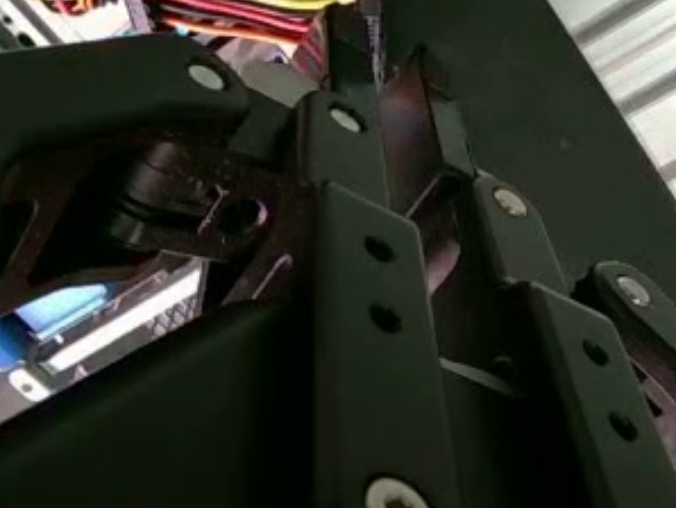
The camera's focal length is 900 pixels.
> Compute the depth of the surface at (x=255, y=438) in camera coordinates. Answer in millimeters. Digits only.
77
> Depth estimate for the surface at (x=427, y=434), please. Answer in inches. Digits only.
3
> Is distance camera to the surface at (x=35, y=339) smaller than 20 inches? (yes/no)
Yes.
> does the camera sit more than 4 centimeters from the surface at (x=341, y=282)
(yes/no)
Yes.
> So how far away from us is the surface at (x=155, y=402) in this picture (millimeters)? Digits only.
75
